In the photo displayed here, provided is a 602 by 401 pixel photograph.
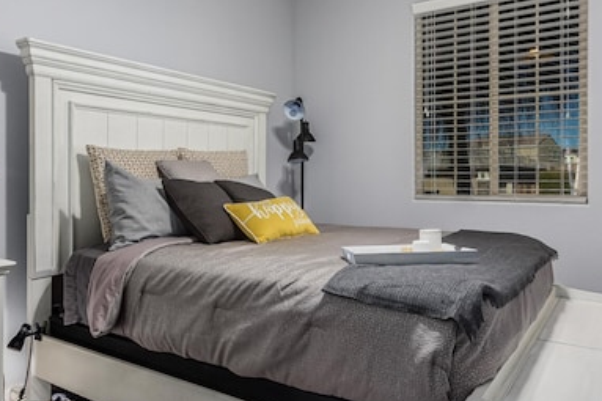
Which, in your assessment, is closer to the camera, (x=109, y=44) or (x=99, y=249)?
(x=99, y=249)

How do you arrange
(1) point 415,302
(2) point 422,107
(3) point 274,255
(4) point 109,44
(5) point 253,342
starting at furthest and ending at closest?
(2) point 422,107
(4) point 109,44
(3) point 274,255
(5) point 253,342
(1) point 415,302

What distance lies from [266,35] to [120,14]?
4.26ft

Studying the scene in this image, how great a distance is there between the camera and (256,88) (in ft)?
12.5

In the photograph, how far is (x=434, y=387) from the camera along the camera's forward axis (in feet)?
3.95

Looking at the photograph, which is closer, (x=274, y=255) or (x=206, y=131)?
(x=274, y=255)

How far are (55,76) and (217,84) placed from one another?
1035mm

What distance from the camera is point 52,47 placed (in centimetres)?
235

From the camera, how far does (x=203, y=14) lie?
3.40 m

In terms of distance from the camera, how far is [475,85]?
3254 mm

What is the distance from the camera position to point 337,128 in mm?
3937

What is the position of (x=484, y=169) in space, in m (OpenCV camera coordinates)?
(1.29, -0.22, 3.25)

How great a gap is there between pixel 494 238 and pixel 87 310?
1.86m

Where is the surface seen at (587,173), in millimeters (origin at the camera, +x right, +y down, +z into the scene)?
(1774, -164, 2804)

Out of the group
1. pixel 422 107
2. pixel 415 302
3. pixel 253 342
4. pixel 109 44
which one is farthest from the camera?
pixel 422 107

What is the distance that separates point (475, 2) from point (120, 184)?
2.56 m

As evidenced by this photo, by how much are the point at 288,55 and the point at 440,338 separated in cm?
340

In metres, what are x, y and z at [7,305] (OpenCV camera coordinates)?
(-1.37, 0.49, 2.47)

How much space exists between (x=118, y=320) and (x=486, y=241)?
1603 millimetres

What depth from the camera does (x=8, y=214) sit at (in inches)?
97.5

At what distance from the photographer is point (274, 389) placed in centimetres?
158

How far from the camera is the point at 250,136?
357cm

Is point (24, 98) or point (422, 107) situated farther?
point (422, 107)
